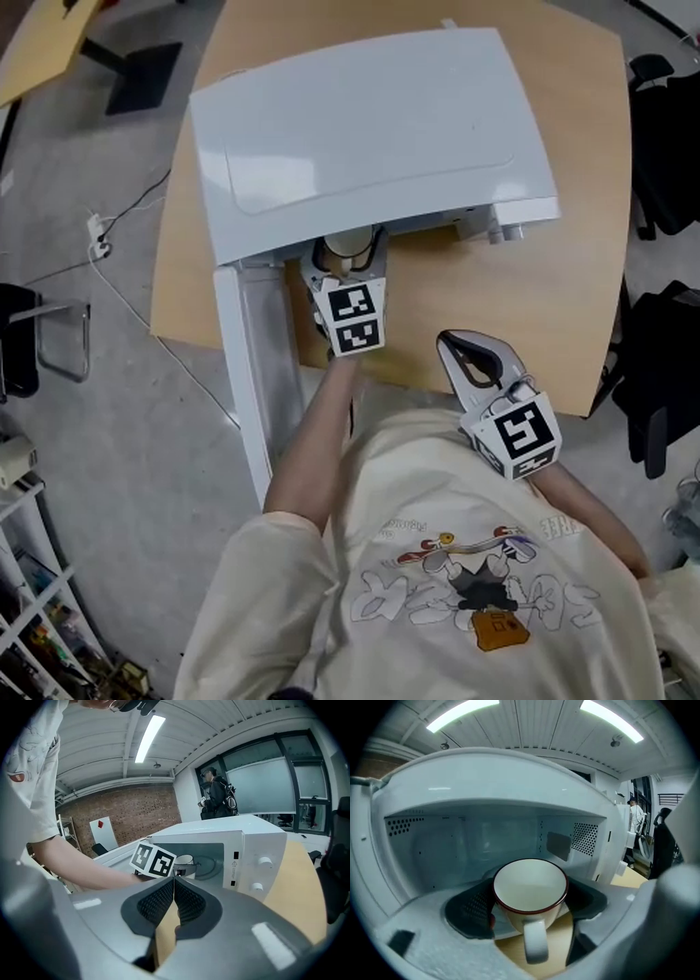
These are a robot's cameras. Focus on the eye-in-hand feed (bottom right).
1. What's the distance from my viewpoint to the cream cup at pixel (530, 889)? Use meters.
0.087
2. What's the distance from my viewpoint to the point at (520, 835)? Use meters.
0.337
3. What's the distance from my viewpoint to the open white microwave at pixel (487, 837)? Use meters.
0.288
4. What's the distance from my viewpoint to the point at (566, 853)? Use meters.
0.214
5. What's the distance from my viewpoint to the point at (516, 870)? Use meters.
0.102
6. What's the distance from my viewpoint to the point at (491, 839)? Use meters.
0.297
